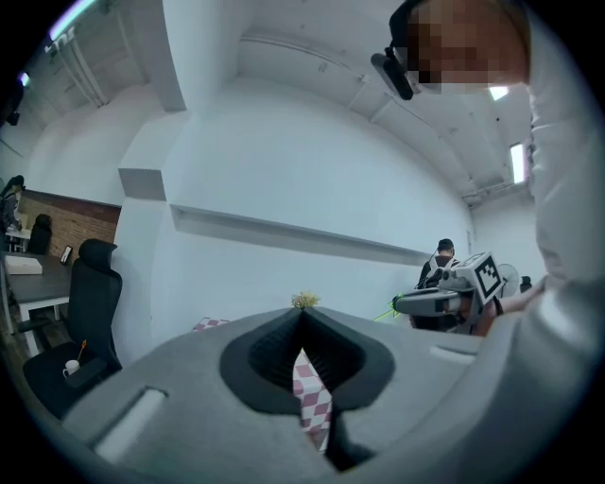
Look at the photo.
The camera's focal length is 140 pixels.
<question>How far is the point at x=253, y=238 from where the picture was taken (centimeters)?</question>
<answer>100.3</answer>
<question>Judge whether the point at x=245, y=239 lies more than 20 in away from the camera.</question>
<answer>Yes</answer>
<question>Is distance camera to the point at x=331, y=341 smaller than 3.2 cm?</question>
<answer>No</answer>
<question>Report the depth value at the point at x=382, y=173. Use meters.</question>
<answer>1.312</answer>
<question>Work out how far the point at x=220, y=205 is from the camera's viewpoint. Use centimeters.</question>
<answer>80.9</answer>
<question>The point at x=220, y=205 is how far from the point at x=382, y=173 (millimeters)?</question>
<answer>1521</answer>
